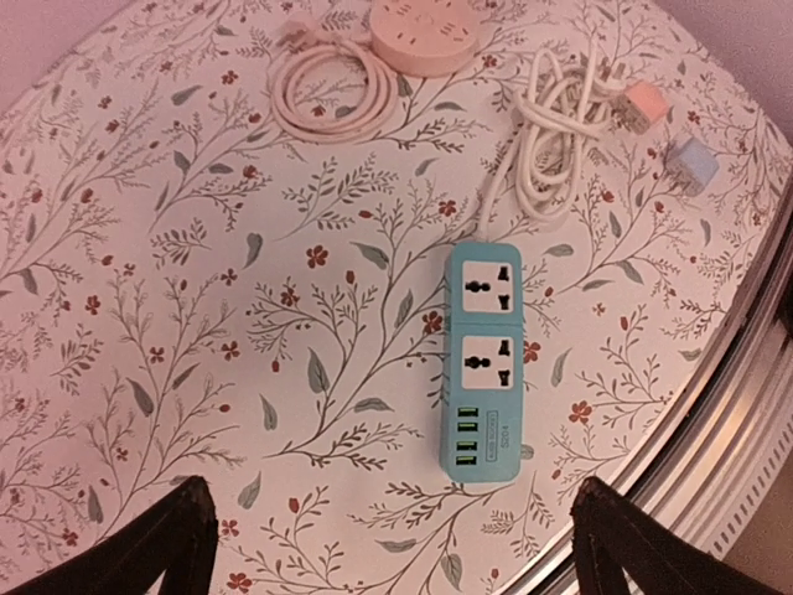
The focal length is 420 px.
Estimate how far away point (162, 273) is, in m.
0.299
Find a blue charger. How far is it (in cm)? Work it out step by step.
Location: (483, 366)
Opposite edges: (479, 481), (488, 243)
Apparent size = sqrt((488 - 479)**2 + (481 - 243)**2) = 238 px
Physical size ~ 15.7 cm
Distance from the camera = focal length * physical size / apparent size = 420 * 15.7 / 238 = 27.7 cm
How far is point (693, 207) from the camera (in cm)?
32.7
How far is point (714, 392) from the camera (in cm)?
29.2
